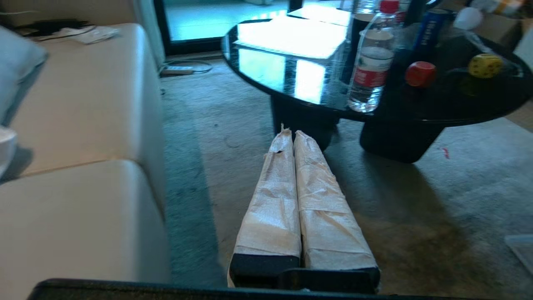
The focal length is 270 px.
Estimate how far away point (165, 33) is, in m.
1.79
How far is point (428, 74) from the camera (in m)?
0.64
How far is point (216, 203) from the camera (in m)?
0.92
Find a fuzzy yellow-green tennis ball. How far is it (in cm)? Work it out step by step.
Pixel: (485, 63)
Edges: (485, 53), (485, 78)
Span in the image = 78 - 53 = 25 px
Physical span ≈ 6.3 cm
Depth = focal length × physical span / span in the image = 270 × 6.3 / 25 = 68.0 cm
